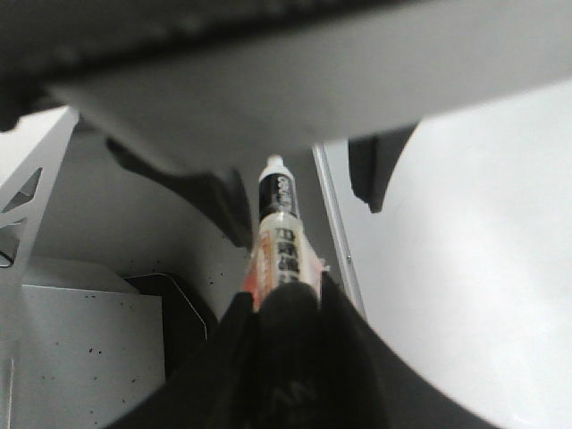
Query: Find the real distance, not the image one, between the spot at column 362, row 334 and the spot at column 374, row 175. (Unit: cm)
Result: 8.1 centimetres
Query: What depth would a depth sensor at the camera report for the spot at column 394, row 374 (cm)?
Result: 7.3 centimetres
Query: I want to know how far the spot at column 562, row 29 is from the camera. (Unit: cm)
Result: 7.2 centimetres
